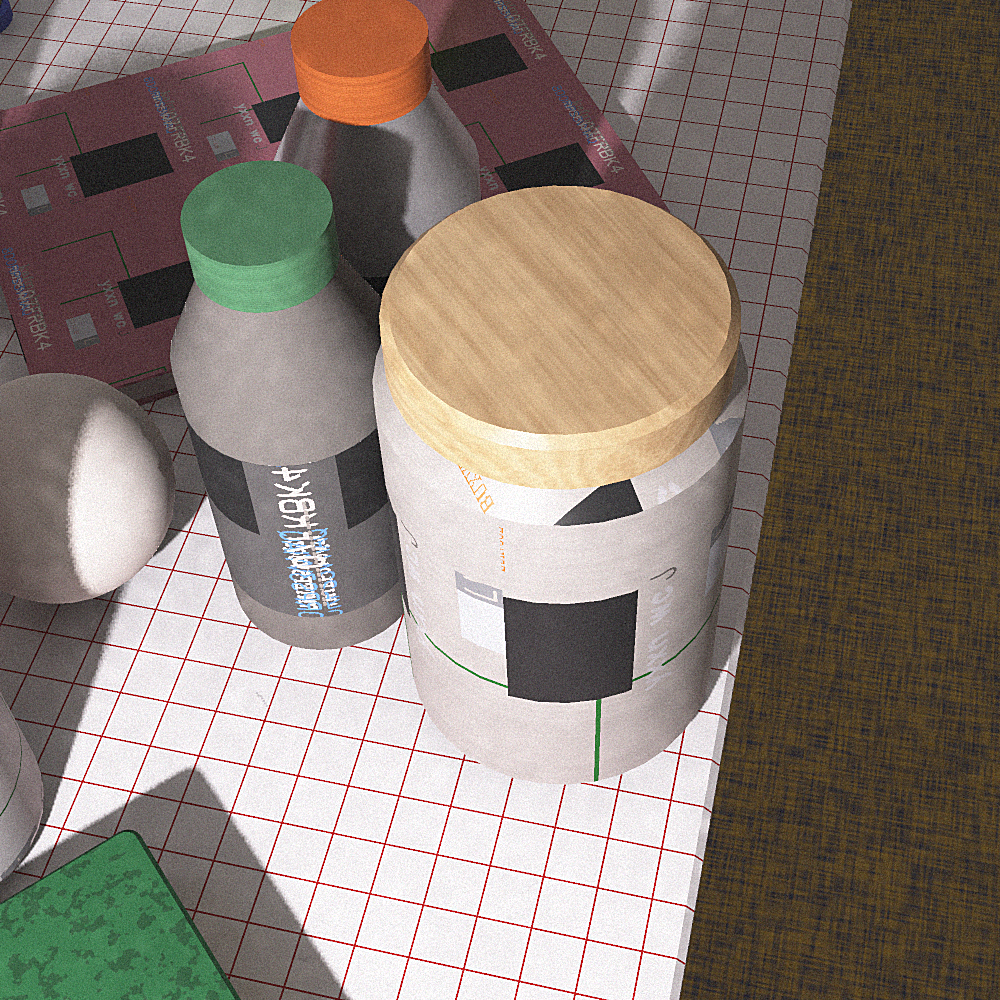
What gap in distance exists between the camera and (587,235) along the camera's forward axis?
12.36 inches

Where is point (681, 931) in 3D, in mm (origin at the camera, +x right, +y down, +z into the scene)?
(40, 95, 363)

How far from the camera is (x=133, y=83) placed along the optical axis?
528mm

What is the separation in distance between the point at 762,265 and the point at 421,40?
162 millimetres

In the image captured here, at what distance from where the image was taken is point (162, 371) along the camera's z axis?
453mm

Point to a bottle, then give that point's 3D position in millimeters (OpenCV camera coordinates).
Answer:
(286, 406), at (-44, -19, 338)

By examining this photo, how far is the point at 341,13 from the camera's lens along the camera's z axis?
363 millimetres

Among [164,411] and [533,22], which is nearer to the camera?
[164,411]

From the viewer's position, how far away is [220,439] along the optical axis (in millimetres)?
349

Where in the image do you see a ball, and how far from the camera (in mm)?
[78,488], 381 mm

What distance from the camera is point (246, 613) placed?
414 millimetres

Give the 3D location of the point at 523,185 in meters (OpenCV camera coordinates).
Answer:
(0.007, -0.094, 0.493)

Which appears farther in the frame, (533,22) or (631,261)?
(533,22)

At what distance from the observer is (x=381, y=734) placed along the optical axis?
394 millimetres

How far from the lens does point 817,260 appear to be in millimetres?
1465

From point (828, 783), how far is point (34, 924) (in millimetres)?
886

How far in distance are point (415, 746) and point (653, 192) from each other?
0.191 meters

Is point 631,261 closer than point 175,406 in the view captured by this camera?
Yes

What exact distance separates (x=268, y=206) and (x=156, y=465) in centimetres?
9.4
